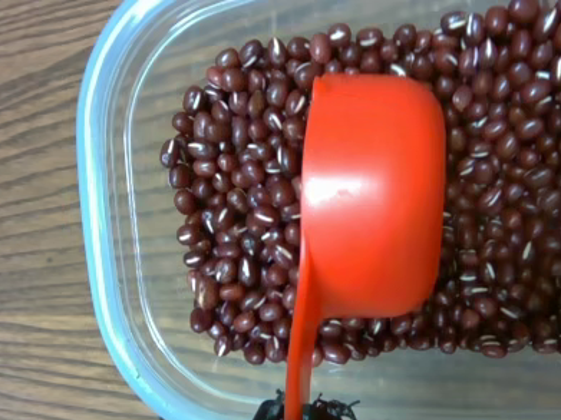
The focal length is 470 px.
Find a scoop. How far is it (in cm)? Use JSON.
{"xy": [373, 165], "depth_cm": 9.5}
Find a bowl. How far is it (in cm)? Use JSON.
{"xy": [533, 414], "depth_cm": 15.6}
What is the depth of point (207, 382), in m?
0.193
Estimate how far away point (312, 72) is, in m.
0.122
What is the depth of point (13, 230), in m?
0.221
